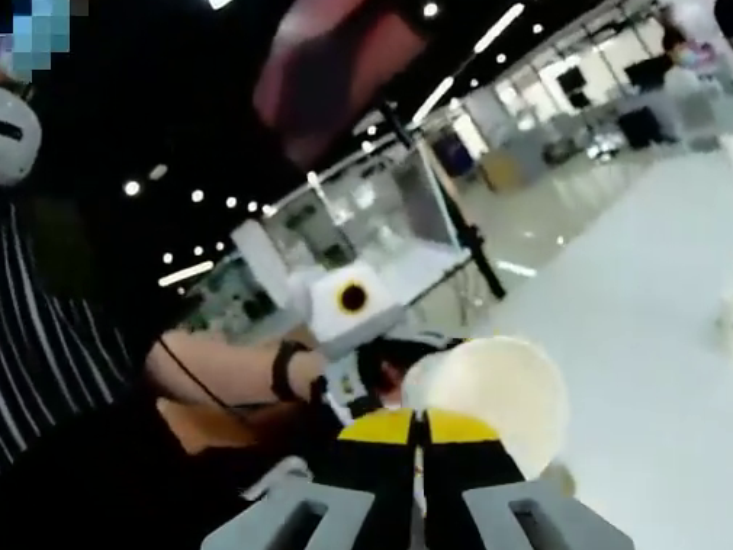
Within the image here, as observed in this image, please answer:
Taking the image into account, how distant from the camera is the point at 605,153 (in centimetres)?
345.6

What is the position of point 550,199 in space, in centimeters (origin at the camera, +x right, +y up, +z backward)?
(235.7, 99.8, -339.8)

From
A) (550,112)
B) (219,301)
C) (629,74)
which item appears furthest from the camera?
(219,301)

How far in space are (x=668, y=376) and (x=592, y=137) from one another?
540.7 cm

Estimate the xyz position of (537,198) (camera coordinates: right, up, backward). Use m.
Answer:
(2.381, 1.104, -3.769)

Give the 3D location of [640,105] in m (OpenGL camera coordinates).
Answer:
(3.341, 2.217, -2.259)

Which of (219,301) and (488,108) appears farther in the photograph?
(219,301)

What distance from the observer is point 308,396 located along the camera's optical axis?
312mm

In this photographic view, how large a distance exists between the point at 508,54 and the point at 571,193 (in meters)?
3.192

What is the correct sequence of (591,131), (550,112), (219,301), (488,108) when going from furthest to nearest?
(219,301) → (488,108) → (550,112) → (591,131)

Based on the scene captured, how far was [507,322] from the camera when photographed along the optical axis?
566 millimetres

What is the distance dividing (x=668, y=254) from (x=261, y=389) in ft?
2.289

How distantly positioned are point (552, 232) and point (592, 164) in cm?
209.6

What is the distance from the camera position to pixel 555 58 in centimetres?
361.6

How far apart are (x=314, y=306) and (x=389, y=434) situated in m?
0.167

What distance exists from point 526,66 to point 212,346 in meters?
6.049

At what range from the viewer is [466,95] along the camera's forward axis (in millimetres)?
4863

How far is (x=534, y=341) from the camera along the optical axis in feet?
1.523

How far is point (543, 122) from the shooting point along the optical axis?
4213mm

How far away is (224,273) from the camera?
563.9cm

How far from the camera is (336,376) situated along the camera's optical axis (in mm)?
232

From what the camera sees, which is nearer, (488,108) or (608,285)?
(608,285)

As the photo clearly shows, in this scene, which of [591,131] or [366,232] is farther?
[366,232]
